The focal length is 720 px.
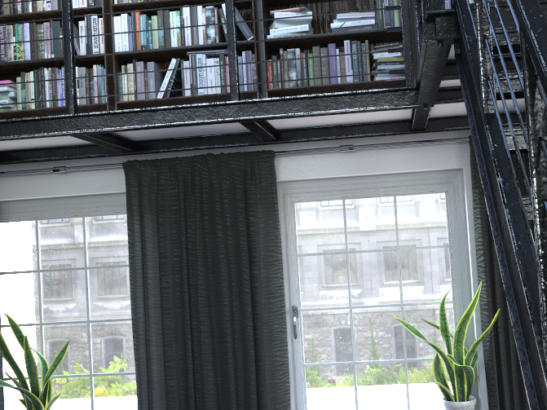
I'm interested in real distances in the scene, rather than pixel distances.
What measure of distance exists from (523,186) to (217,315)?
196cm

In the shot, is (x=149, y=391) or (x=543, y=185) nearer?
(x=543, y=185)

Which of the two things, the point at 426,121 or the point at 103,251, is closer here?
the point at 426,121

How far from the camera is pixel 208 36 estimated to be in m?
4.27

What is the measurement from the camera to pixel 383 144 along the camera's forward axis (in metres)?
4.26

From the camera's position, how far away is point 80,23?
4406 mm

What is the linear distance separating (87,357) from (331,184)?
192 centimetres

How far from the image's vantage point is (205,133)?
437 centimetres

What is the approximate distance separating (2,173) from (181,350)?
158cm

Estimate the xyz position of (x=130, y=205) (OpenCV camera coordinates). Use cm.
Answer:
(-87, 1, 450)

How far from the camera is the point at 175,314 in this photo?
174 inches

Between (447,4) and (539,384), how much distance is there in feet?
10.4

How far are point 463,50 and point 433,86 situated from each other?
2.60 ft

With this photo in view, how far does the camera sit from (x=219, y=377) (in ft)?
14.3

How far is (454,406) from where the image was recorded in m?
4.13

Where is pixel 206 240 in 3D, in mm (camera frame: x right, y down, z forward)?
(-402, 217, 4410)

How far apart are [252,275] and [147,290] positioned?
64 centimetres

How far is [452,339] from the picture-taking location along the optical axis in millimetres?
4359

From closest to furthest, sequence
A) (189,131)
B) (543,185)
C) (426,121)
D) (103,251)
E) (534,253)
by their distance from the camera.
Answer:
(543,185), (534,253), (426,121), (189,131), (103,251)

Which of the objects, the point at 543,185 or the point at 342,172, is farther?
the point at 342,172

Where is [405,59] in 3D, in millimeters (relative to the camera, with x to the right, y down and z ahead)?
(629, -692, 3409)

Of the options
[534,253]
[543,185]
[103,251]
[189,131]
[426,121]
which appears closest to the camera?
[543,185]

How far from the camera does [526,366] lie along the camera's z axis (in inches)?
54.2
